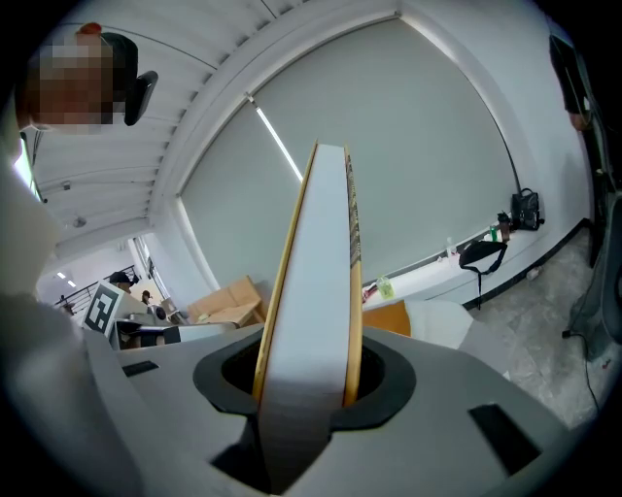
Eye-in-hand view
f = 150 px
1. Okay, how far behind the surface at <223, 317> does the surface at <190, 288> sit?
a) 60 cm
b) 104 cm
a
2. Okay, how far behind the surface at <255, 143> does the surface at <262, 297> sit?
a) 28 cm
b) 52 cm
b
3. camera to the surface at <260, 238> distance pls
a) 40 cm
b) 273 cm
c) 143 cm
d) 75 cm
c
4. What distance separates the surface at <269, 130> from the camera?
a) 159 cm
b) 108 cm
b
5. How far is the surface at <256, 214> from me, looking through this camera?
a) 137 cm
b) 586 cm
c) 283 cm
a
